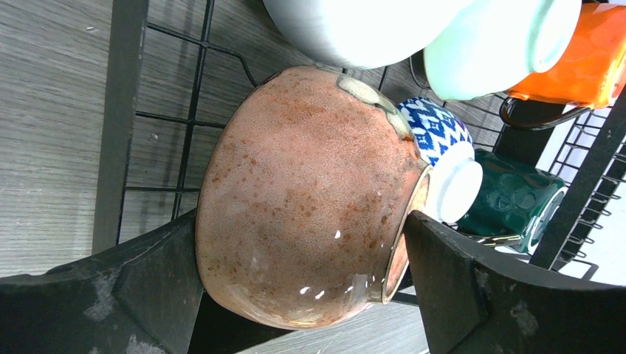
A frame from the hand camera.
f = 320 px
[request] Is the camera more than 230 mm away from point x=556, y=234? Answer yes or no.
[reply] Yes.
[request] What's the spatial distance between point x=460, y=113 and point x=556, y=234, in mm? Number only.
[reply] 151
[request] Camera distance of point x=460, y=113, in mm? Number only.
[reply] 330
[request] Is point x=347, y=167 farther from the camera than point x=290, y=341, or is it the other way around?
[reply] point x=290, y=341
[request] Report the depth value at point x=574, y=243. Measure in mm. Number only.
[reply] 455
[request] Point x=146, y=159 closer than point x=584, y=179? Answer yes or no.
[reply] Yes.
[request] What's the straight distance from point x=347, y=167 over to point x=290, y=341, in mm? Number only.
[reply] 268
